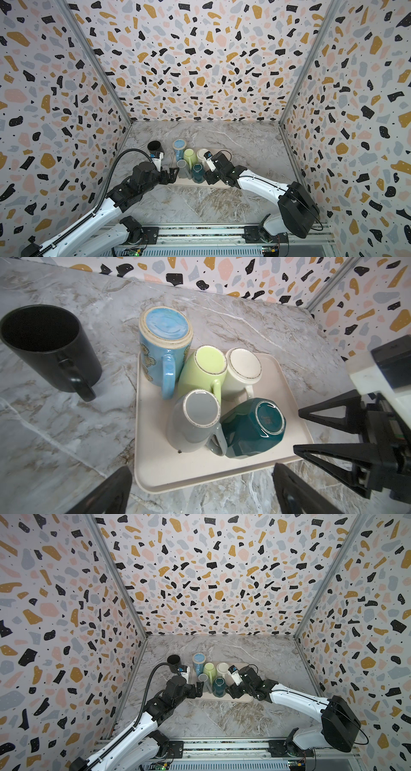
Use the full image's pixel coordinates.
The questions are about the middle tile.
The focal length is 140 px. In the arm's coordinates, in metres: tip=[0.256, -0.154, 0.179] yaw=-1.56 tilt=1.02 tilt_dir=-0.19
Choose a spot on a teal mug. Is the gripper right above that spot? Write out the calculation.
Teal mug: pixel (253, 428)
Going straight down, the gripper lands at: (173, 476)
Offset right in the image ≈ 0.091 m
Offset up in the image ≈ 0.051 m
Image right, in the arm's axes = (cos(yaw), sin(yaw)) = (cos(-1.56), sin(-1.56)) = (0.011, -1.000)
Image up, in the arm's axes = (-sin(yaw), cos(yaw)) = (1.000, 0.011)
Move = offset right · image right + offset up · image up = 0.091 · (0.011, -1.000) + 0.051 · (1.000, 0.011) = (0.052, -0.090) m
New position = tip + move = (0.256, -0.154) + (0.052, -0.090) = (0.308, -0.244) m
Distance to move = √(0.052² + (-0.090)²) = 0.104 m
Lined up (within 0.02 m)? 0.104 ≥ 0.02, so no
